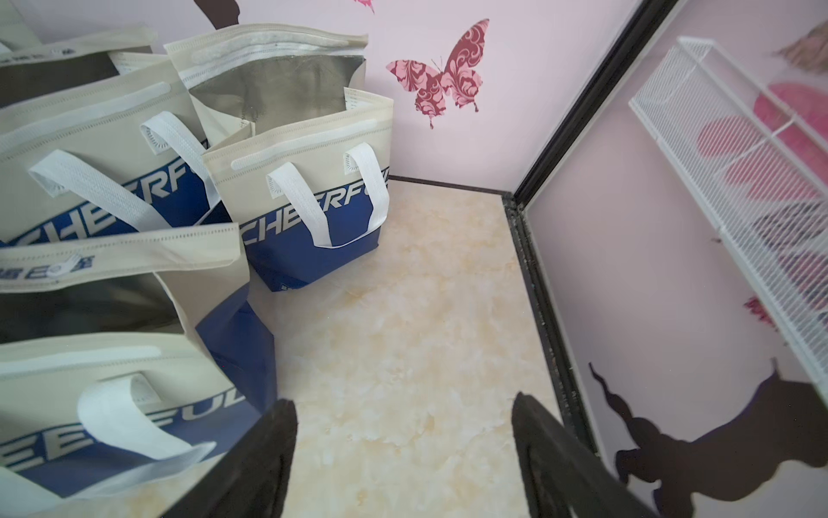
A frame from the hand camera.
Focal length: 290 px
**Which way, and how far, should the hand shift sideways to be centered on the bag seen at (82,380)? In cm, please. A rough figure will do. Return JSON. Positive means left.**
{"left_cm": 21}

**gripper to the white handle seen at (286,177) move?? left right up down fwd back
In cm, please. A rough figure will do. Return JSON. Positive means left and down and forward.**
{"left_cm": 12, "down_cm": -2, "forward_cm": 22}

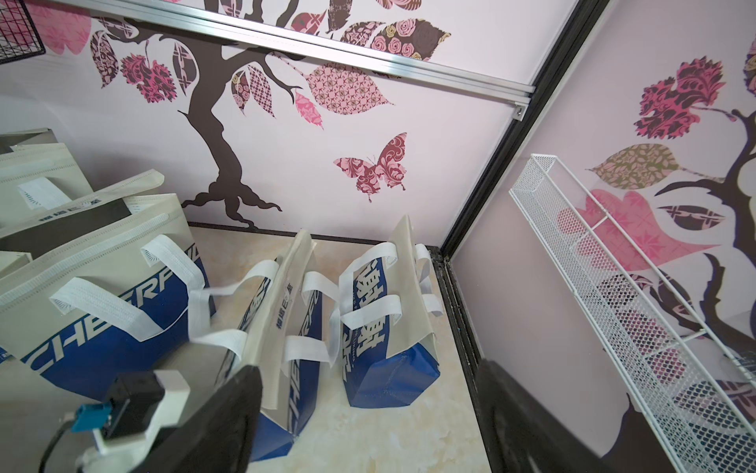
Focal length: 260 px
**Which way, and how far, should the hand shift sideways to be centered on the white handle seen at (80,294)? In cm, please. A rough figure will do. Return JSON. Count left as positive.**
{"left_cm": 31}

